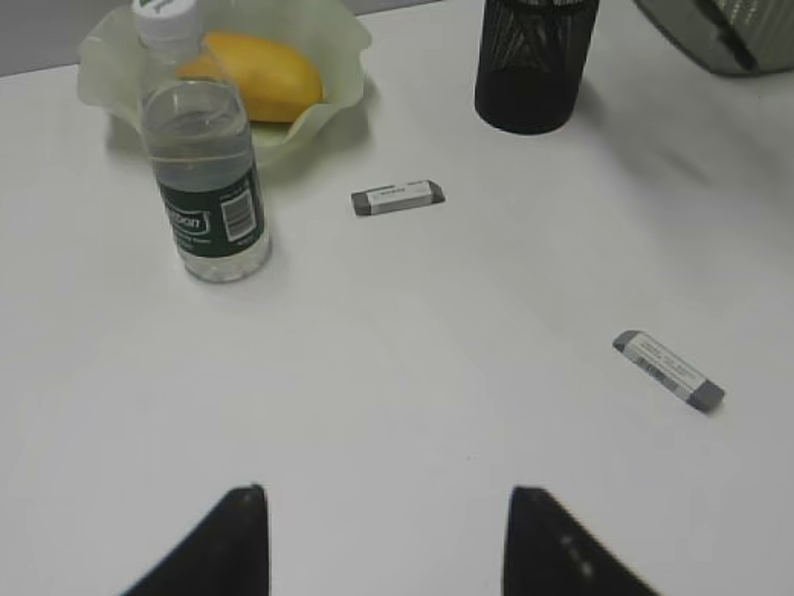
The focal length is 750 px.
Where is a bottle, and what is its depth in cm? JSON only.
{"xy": [203, 174], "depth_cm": 41.6}
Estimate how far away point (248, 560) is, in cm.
10.3
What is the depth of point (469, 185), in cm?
53.9
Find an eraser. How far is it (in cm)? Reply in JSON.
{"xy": [669, 372], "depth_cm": 42.6}
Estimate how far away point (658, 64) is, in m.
0.627
